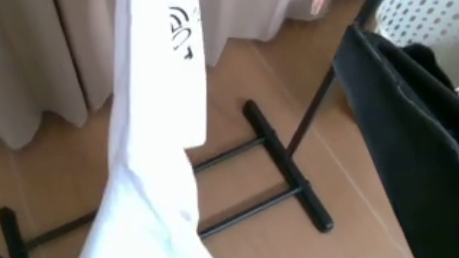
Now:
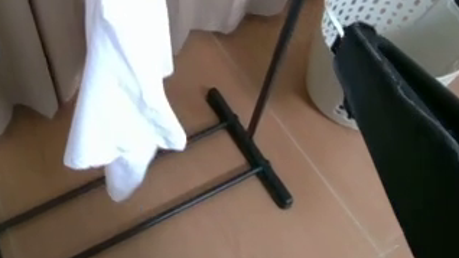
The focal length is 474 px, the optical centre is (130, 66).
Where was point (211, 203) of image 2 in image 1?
[247, 225]
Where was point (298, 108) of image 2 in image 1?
[340, 123]
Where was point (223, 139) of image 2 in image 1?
[259, 155]
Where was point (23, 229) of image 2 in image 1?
[54, 246]
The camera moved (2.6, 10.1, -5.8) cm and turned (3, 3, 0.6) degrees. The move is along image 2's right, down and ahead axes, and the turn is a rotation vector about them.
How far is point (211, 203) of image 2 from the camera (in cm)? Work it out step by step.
In image 1: (247, 225)
Lens distortion: small
Corrected for the turn = (247, 225) rotated by (-3, -3, -0.6) degrees = (225, 250)
Disparity in y = 250 - 203 = 47 px
Pixels from centre = 250 - 66 = 184 px
Depth = (focal length * move down - pixels from centre * move ahead) / disparity = (474 * 10.1 - 184 * (-5.8)) / 47 = (4787.4 - (-1067.2)) / 47 = 5854.6 / 47 = 124.6 cm
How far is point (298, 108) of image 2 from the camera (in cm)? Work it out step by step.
In image 1: (340, 123)
Lens distortion: small
Corrected for the turn = (340, 123) rotated by (-3, -3, -0.6) degrees = (313, 145)
Disparity in y = 145 - 108 = 37 px
Pixels from centre = 145 - 66 = 79 px
Depth = (focal length * move down - pixels from centre * move ahead) / disparity = (474 * 10.1 - 79 * (-5.8)) / 37 = (4787.4 - (-458.2)) / 37 = 5245.6 / 37 = 141.8 cm
